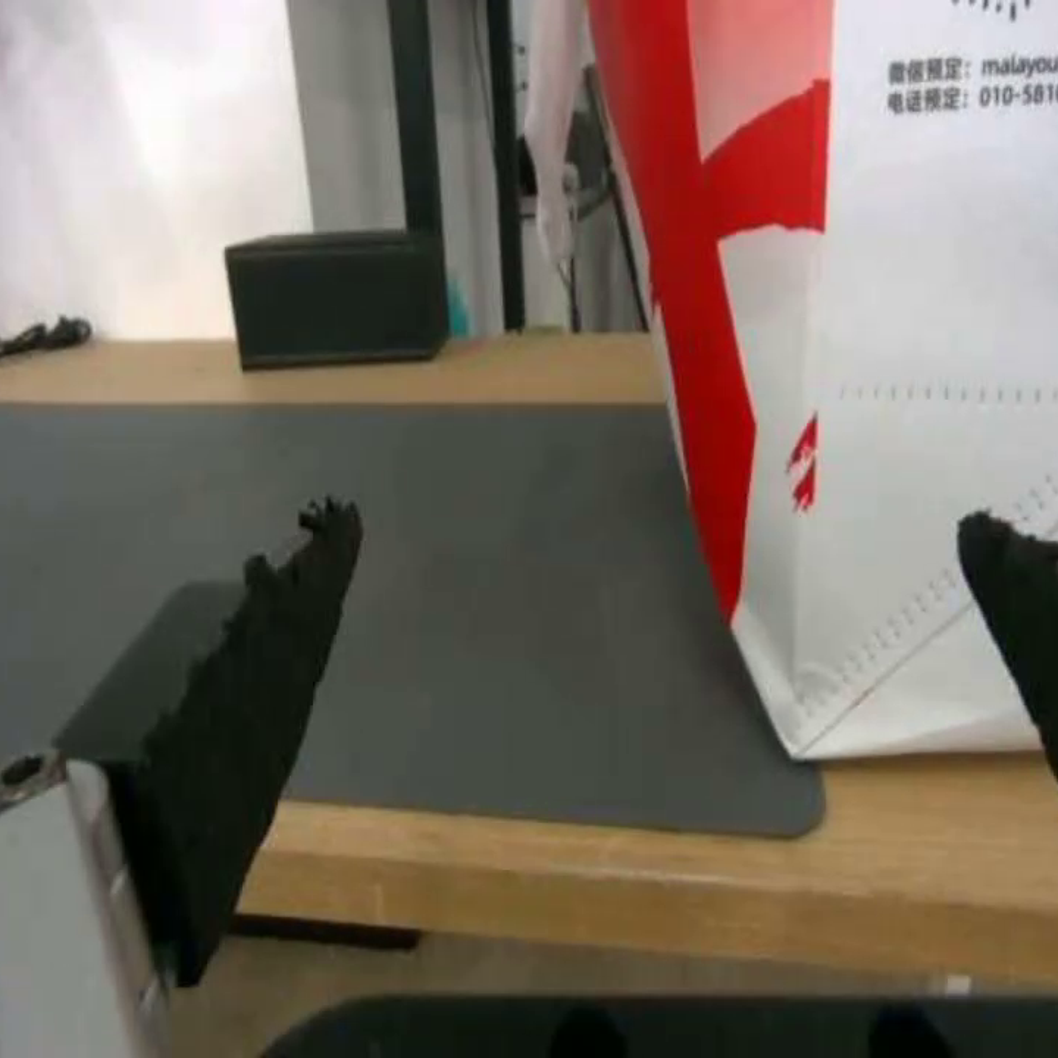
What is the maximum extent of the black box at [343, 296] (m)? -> 0.222 meters
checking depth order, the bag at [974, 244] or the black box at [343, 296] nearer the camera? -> The bag
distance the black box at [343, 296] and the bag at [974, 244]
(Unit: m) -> 0.660 meters
